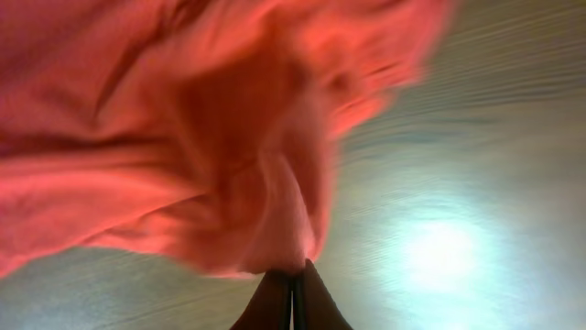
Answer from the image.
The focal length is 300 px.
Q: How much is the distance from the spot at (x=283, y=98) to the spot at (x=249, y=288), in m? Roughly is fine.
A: About 0.15 metres, straight-line.
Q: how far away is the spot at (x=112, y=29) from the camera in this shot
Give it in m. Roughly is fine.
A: I'd say 0.19 metres.
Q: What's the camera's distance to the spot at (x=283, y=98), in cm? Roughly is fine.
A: Estimated at 20 centimetres.
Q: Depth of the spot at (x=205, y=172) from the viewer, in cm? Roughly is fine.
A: It's 21 centimetres away.
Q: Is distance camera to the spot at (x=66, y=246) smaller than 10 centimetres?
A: no
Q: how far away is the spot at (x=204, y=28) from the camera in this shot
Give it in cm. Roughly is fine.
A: Depth: 20 centimetres.
